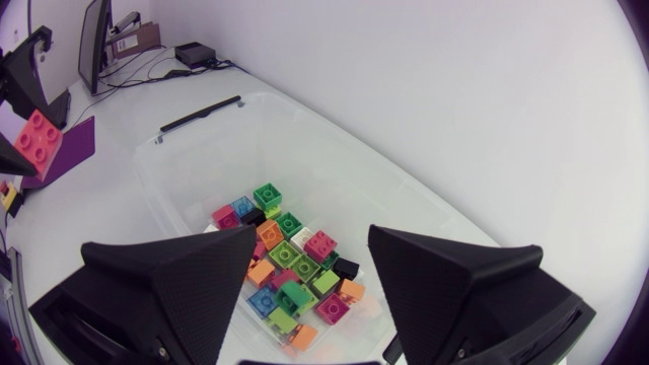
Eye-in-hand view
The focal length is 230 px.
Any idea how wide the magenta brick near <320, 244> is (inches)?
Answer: Roughly 1.4 inches
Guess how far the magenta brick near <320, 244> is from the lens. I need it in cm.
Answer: Roughly 29.0 centimeters
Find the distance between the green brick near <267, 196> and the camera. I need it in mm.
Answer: Roughly 343 millimeters
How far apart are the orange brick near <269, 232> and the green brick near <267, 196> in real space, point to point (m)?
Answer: Roughly 0.060 meters
